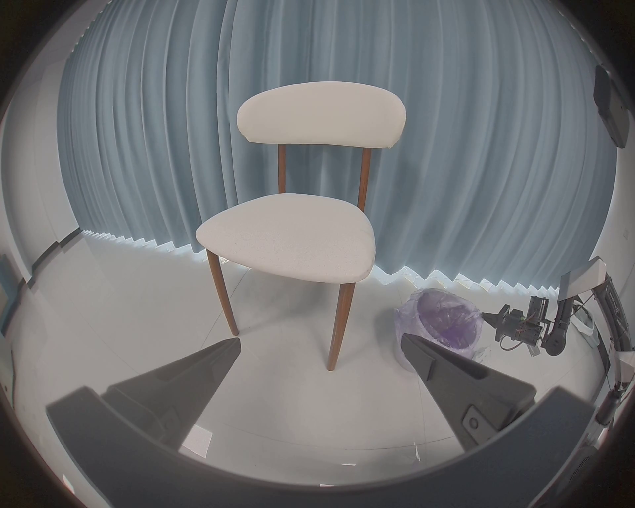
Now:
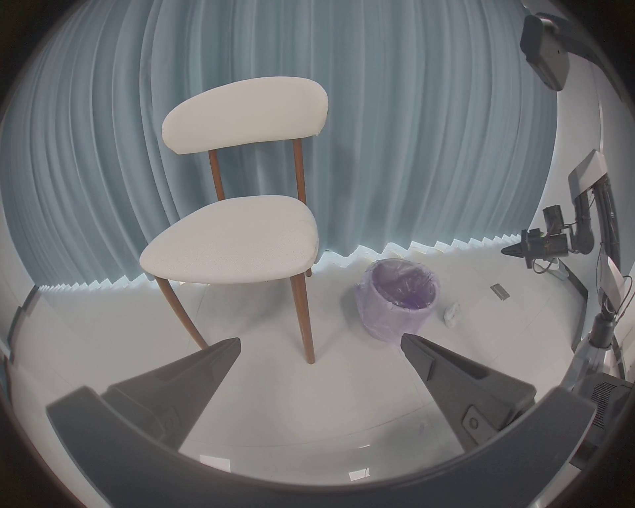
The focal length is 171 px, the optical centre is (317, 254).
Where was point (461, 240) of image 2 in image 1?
[507, 283]
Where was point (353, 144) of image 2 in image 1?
[420, 162]
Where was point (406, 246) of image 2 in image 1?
[451, 277]
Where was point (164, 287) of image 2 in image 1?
[213, 262]
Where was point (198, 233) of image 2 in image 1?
[259, 220]
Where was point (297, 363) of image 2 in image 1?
[316, 366]
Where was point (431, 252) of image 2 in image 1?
[474, 288]
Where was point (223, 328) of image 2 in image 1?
[254, 314]
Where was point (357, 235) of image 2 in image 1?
[406, 255]
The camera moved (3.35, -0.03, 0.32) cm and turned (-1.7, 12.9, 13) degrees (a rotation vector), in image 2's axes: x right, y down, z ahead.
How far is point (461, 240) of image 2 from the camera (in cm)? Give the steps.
In image 1: (507, 283)
Lens distortion: too large to triangulate
Depth ≈ 109.7 cm
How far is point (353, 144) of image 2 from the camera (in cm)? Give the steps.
In image 1: (420, 162)
Lens distortion: too large to triangulate
Depth ≈ 58.6 cm
